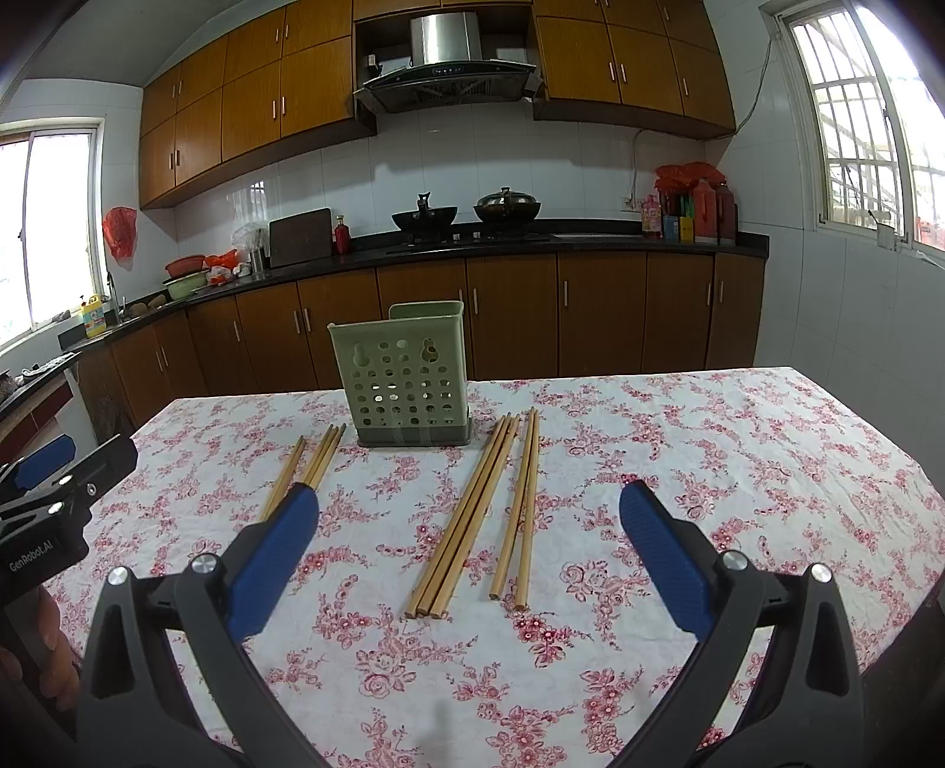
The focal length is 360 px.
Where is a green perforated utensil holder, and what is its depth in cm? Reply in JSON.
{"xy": [401, 366], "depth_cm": 35.0}
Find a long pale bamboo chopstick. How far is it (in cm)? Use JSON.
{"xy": [471, 534], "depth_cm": 26.4}
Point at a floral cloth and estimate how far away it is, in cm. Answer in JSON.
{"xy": [533, 665], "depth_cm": 16.5}
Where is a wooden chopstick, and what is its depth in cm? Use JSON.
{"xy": [526, 452], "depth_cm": 36.0}
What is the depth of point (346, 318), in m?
1.511
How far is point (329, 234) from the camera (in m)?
1.827
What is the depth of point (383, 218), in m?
1.844
